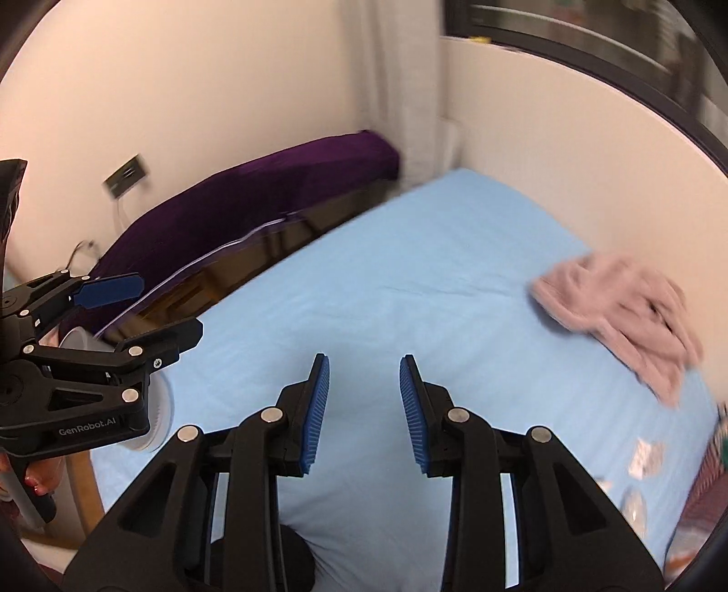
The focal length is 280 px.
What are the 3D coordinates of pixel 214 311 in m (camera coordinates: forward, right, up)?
(0.684, -0.405, -0.047)

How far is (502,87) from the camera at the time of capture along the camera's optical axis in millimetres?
591

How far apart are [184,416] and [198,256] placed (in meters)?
0.493

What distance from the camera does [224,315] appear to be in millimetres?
671

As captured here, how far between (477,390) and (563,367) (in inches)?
8.21

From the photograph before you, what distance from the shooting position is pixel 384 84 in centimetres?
75.8

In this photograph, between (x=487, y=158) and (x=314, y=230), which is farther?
(x=314, y=230)

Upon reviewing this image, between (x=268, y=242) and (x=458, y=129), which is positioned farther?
(x=268, y=242)

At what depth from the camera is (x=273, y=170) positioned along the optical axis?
0.789 meters

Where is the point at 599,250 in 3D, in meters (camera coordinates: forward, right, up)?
(0.619, 0.713, 0.131)

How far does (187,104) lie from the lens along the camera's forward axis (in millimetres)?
631

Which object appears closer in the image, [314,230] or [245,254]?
[245,254]

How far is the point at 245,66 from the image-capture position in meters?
0.656

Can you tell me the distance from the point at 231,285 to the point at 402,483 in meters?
1.179

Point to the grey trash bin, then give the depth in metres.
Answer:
[159,410], 0.516 metres

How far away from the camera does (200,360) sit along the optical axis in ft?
1.975

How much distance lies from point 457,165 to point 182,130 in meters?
1.020

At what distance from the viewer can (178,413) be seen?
0.526m
